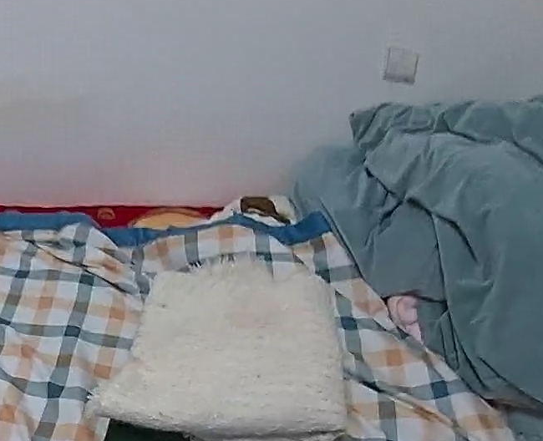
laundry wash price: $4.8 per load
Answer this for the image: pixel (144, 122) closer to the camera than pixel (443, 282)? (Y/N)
N
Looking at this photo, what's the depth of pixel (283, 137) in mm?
roughly 1143 millimeters
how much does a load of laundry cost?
a load of laundry costs $4.8.
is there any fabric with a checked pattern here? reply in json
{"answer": "yes"}
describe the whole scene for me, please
it looks like a bed pushed up against a plain pale wall with a small square plate on it. a checked cover in white, orange and blue-green is spread out, with a shaggy cream piece of fabric on top. on the right there's a big rumpled pile of blue-green bedding, and a bit of red patterned fabric shows along the wall.
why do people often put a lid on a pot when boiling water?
a lid traps the heat so the water boils faster.
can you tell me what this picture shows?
a fluffy cream-colored folded cloth lies on a checked blanket, with a heap of blue-green bedding to the right and a pale wall behind.
